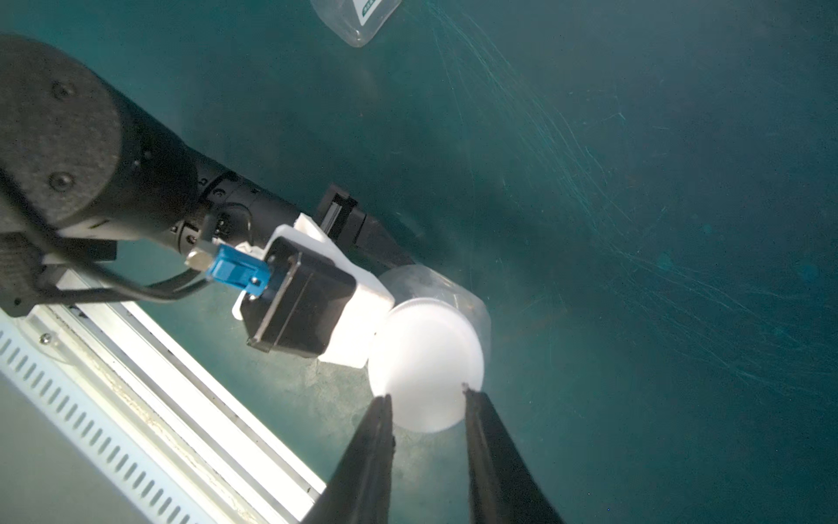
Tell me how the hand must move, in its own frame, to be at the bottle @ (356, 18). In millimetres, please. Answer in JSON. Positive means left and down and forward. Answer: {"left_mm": 63, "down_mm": -143, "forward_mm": 273}
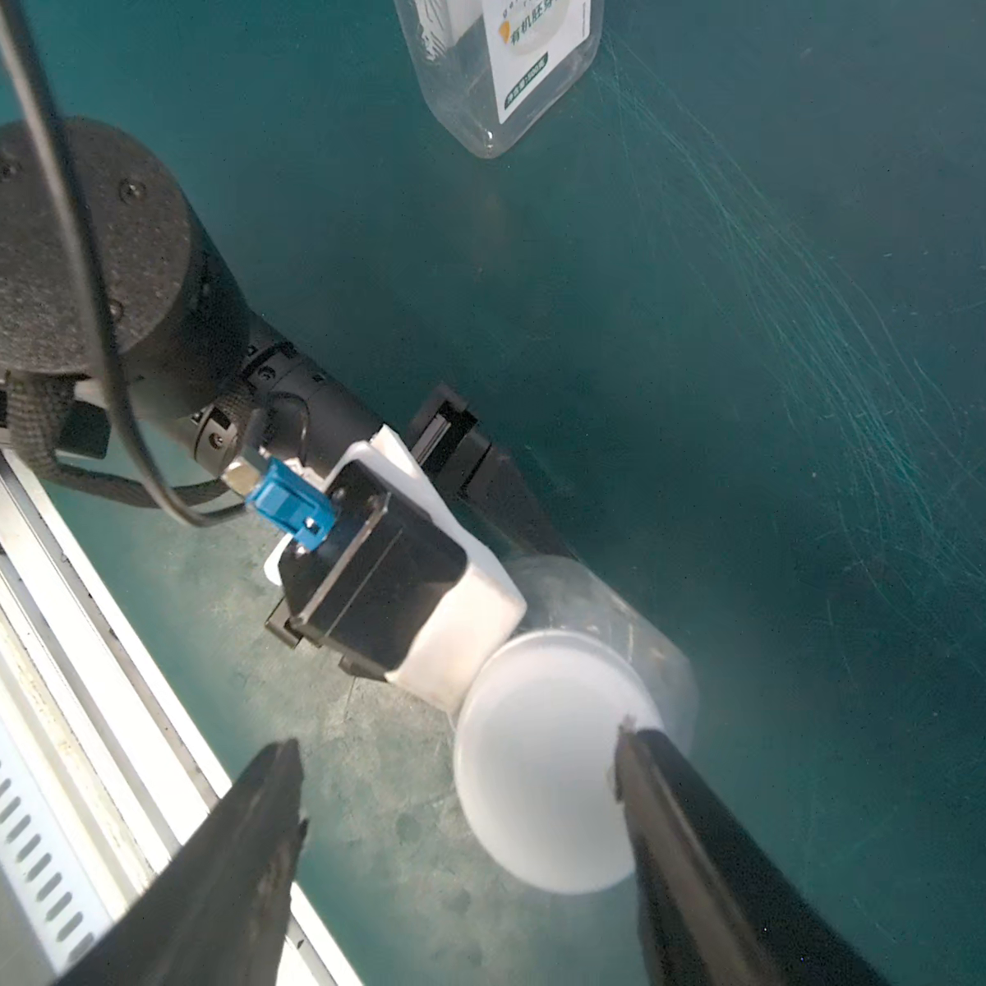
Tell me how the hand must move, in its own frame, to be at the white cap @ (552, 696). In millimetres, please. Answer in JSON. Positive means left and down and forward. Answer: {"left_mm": -20, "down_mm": -2, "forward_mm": 15}
